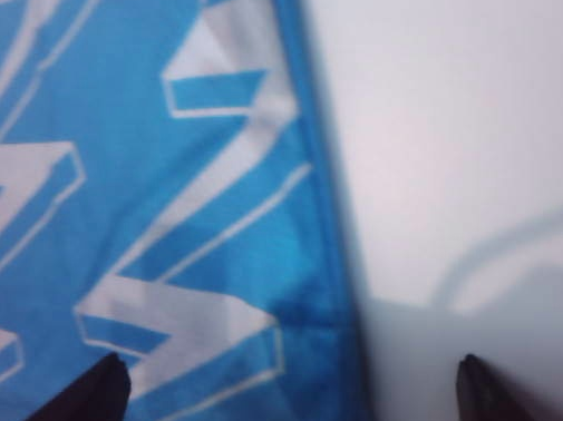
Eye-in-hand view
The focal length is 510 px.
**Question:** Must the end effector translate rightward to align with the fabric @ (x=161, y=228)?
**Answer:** no

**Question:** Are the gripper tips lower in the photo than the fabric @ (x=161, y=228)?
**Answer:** Yes.

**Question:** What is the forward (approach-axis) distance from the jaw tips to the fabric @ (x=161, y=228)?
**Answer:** 2.1 inches ahead.

